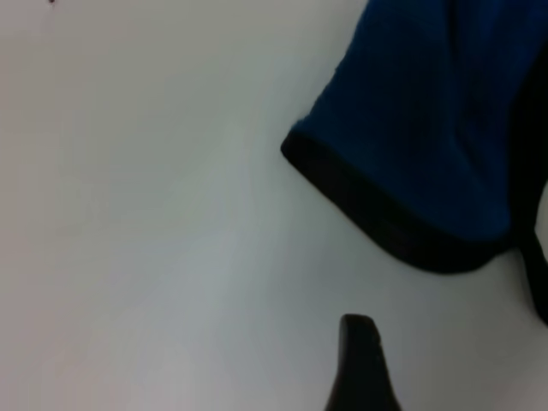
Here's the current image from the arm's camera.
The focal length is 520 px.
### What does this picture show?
A blurry close-up shows a blue cloth with a black border lying on a pale, smooth surface, with a dark gripper tip poking in at the bottom.

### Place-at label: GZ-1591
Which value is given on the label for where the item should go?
GZ-1591

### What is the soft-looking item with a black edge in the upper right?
It is a piece of blue cloth.

### I'd like the distance from the camera to the point at x=349, y=265. I need it in centimeters. Round it.
23

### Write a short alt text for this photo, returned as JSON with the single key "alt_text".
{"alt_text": "Blurry view of a dark-trimmed blue cloth on a pale surface, with a dark gripper tip at the bottom edge"}

